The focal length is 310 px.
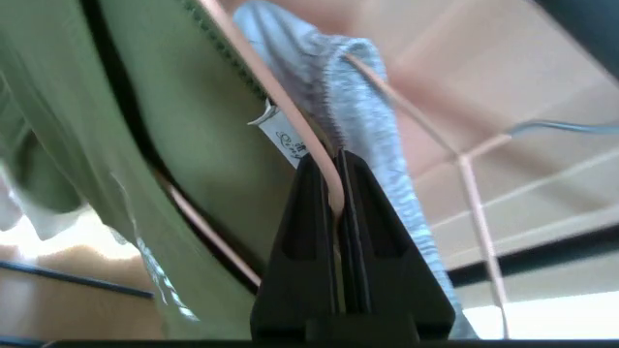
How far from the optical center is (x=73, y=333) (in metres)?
0.784

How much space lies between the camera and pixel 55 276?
0.807 metres

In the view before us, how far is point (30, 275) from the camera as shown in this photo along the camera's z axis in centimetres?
78.0

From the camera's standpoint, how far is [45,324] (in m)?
0.763

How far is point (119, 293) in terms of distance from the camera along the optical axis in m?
0.868

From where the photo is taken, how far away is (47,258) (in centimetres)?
80.7

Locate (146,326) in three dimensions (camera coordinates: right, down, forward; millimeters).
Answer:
(-461, 430, 874)

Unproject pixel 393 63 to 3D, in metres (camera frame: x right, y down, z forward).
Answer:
(0.091, -0.120, 0.339)

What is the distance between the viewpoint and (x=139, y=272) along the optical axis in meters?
0.908

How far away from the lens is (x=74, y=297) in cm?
81.0

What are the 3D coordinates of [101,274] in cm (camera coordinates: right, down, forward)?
(-57.8, 28.0, 85.6)

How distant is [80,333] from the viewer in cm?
79.2
